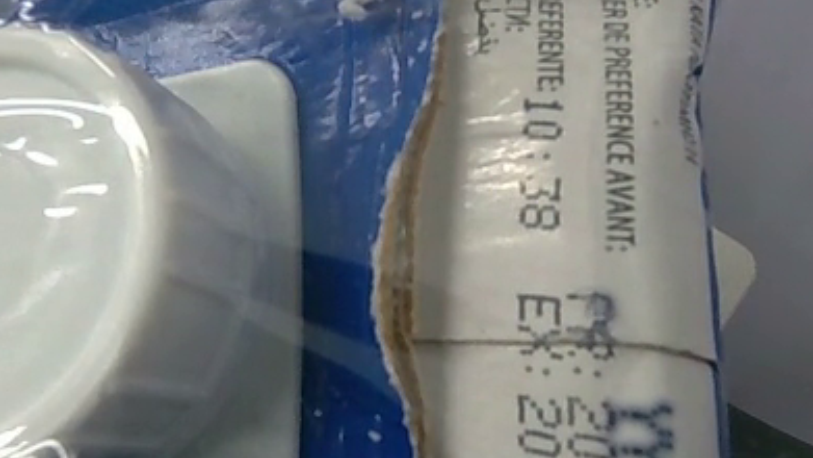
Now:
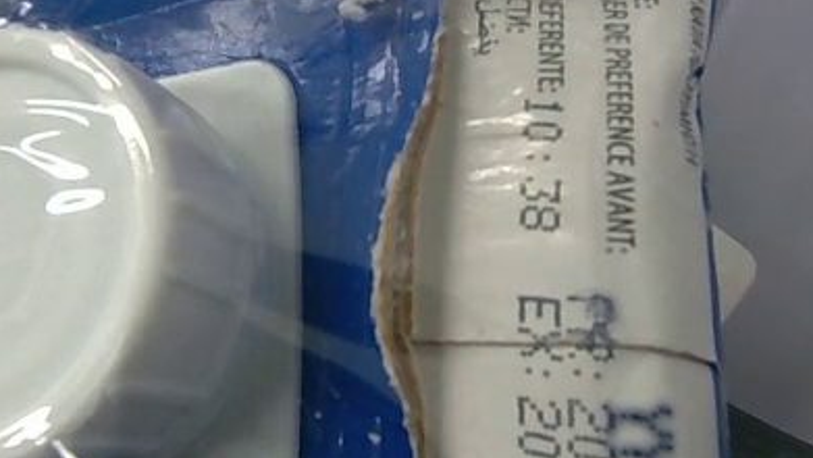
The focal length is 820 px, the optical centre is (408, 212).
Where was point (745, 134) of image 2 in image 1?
[745, 129]
